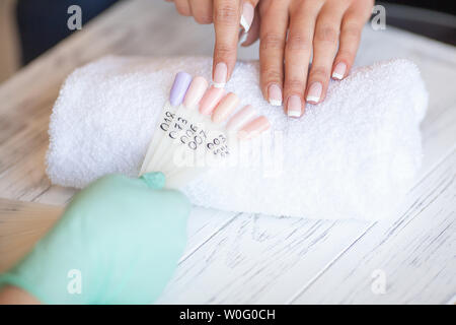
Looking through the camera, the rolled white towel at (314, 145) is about 25.2 inches away.
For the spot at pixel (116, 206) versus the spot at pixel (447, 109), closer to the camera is the spot at pixel (116, 206).
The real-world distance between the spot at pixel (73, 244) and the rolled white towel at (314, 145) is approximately 8.7 inches.
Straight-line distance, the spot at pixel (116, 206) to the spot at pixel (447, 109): 15.8 inches.
